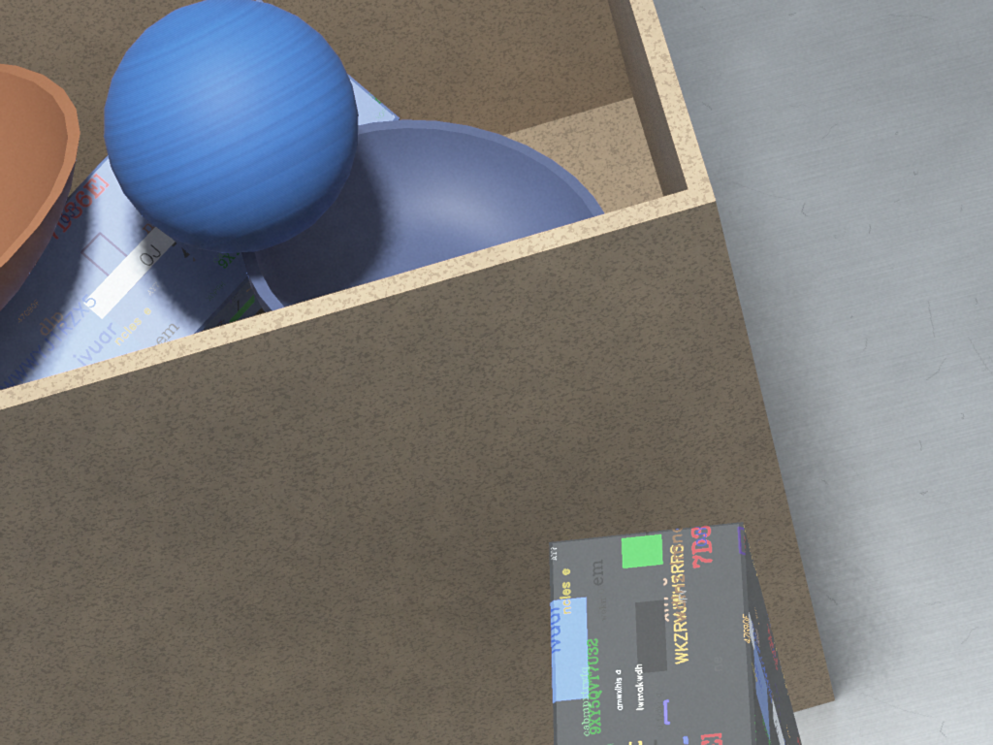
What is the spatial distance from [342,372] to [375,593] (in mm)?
88

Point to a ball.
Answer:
[231, 125]

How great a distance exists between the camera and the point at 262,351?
26.38 inches

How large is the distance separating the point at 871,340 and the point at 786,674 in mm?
111

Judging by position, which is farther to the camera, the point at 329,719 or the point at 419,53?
the point at 419,53

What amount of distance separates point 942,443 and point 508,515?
0.18 metres

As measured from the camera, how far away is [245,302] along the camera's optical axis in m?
0.82

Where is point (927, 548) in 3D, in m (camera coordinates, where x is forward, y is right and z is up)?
(0.862, 0.109, -0.045)

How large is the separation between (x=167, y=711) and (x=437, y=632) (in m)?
0.07

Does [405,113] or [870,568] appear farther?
[405,113]

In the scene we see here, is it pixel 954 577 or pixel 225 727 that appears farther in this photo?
pixel 954 577

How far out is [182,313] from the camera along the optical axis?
2.625ft

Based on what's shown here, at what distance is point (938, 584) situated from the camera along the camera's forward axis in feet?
2.81

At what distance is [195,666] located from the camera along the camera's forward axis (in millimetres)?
764

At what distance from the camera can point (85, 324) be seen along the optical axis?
798mm

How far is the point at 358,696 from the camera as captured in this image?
31.14 inches

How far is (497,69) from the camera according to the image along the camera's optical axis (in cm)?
92.7

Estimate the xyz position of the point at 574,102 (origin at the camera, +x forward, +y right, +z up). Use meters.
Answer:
(0.946, 0.022, 0.075)
